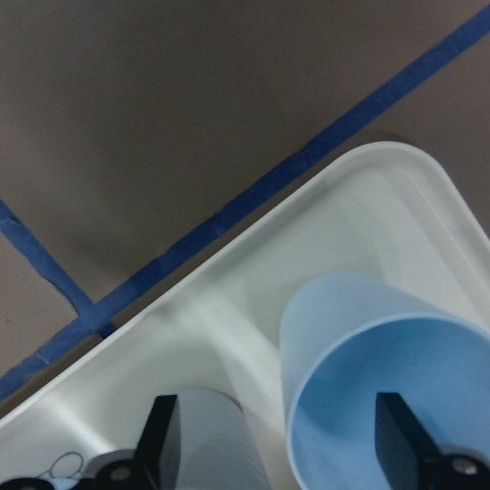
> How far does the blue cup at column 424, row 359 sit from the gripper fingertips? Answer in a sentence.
From the fingertips, the distance to the blue cup at column 424, row 359 comes to 0.075 m.
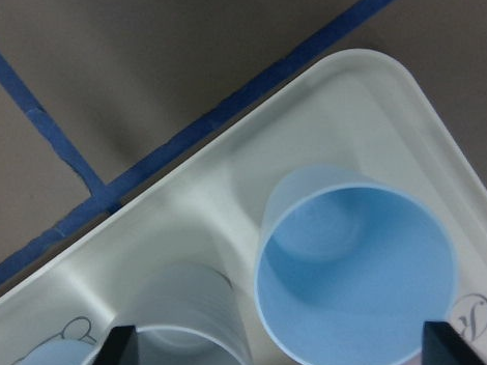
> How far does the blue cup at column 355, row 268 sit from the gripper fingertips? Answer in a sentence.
From the fingertips, the distance to the blue cup at column 355, row 268 comes to 0.094 m.
